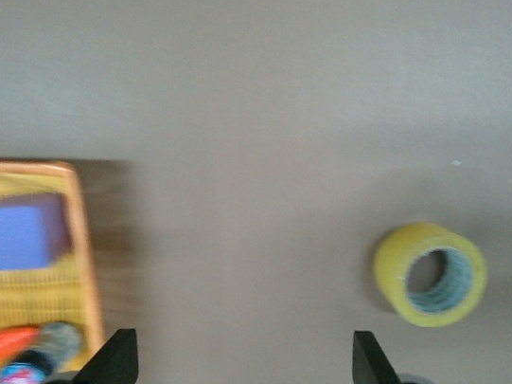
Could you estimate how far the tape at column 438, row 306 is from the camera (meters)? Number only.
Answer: 0.414
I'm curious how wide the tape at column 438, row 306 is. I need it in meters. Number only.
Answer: 0.120
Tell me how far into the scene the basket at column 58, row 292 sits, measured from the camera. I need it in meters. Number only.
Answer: 0.407
